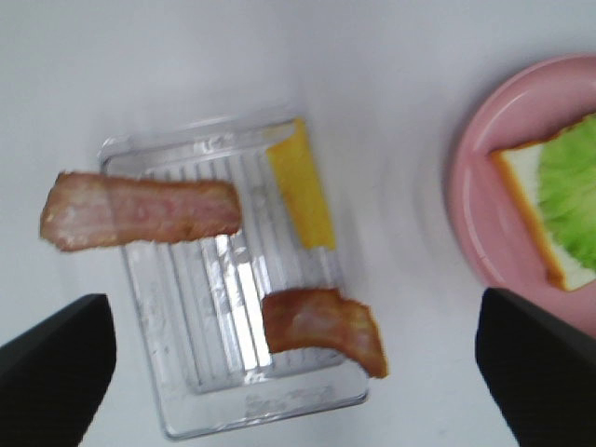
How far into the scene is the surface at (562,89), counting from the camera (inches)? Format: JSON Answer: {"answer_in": 13.2}
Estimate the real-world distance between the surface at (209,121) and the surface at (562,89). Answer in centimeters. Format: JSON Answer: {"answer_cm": 25.8}
